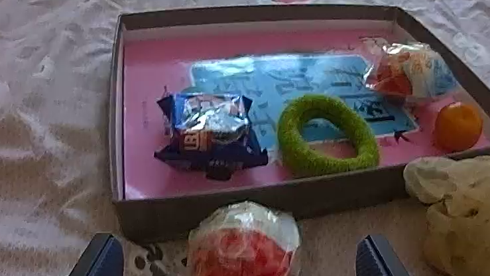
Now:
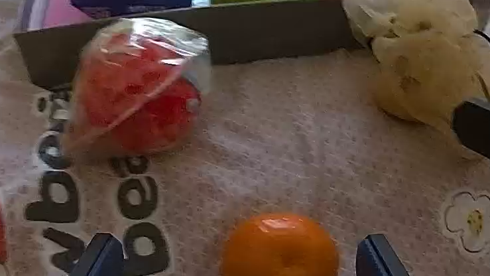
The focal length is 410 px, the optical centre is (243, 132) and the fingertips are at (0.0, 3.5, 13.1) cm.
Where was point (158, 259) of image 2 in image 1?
out of view
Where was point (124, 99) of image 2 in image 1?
out of view
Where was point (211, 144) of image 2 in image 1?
out of view
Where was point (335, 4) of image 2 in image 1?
[395, 172]
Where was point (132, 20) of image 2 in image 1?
[233, 209]
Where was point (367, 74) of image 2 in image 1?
[419, 233]
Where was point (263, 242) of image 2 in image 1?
out of view
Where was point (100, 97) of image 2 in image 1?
out of view
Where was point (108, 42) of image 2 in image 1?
[223, 243]
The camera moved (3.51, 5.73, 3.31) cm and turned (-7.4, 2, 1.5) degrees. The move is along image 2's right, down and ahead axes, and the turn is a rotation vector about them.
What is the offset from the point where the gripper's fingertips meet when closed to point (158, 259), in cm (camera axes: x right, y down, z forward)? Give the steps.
Match in image 1: out of view, so can't triangulate
Depth by eye ≈ 14.1 cm
Right of the camera ≈ -3.1 cm
Down from the camera ≈ 4.6 cm
From the fingertips = (right, down, depth) - fingertips = (-3.1, 4.6, 14.1) - (0.0, 3.5, 13.1) = (-3.1, 1.1, 1.0) cm
Between the fingers? maybe
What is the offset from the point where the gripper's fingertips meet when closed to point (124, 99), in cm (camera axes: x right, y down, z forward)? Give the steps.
Match in image 1: out of view, so can't triangulate
Depth by eye ≈ 13.3 cm
Right of the camera = (x - centre x) × depth / focal length = (124 - 243) × 13.3 / 410 = -3.9 cm
Down from the camera = (y - centre y) × depth / focal length = (99 - 132) × 13.3 / 410 = -1.1 cm
From the fingertips = (right, down, depth) - fingertips = (-3.9, -1.1, 13.3) - (0.0, 3.5, 13.1) = (-3.9, -4.6, 0.2) cm
Between the fingers? no
